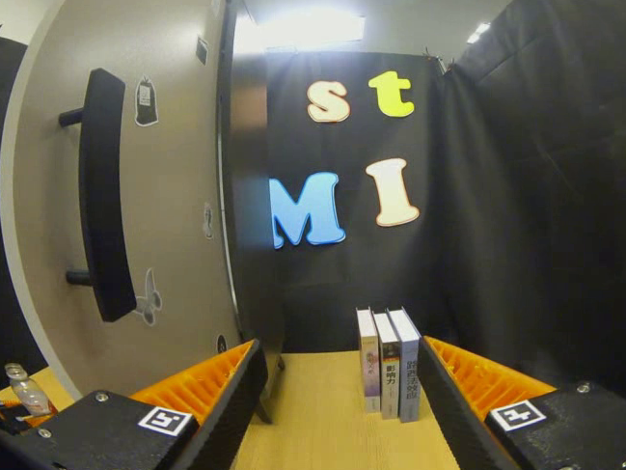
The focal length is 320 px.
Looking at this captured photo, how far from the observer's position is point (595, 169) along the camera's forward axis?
432mm

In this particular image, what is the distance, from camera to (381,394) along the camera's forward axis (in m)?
0.516

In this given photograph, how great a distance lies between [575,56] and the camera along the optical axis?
1.262ft

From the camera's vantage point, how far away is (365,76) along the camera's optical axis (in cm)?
119.0

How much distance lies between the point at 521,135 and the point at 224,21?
826mm

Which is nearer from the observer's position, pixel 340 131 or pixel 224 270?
pixel 224 270

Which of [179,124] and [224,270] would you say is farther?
[224,270]

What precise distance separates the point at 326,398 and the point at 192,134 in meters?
0.616

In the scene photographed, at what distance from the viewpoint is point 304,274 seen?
3.650 feet

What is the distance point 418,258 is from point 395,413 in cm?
69.8

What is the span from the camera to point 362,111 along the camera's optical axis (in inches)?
46.06

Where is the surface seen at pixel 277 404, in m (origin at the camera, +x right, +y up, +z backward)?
(-0.083, -0.413, -0.565)

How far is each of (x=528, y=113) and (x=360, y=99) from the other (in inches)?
28.46

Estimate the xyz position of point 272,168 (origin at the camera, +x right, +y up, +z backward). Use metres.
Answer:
(-0.158, 0.286, -1.152)

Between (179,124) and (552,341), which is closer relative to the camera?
(179,124)

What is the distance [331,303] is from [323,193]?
459 mm

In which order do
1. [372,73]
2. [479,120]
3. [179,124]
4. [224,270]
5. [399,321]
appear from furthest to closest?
1. [372,73]
2. [479,120]
3. [399,321]
4. [224,270]
5. [179,124]

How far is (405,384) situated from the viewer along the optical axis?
0.473 meters

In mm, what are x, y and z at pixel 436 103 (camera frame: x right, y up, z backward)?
(537, 646, -1161)

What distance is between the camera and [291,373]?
0.695 meters

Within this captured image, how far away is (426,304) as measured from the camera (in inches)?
41.80

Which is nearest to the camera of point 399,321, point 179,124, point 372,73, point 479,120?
point 179,124

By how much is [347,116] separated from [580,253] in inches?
39.99
